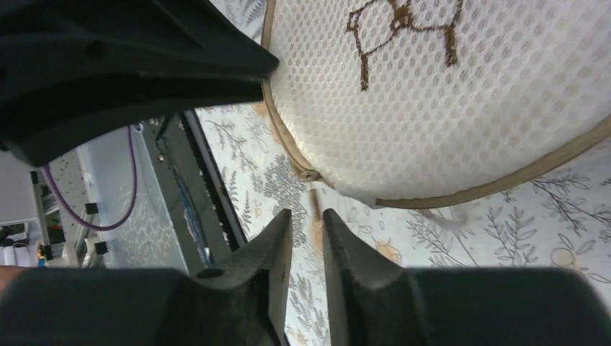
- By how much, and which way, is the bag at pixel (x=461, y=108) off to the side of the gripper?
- Right: 5.5 cm.
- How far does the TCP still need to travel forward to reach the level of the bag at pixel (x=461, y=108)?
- Around 0.7 cm.
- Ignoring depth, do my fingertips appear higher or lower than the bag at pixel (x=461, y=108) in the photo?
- Lower.
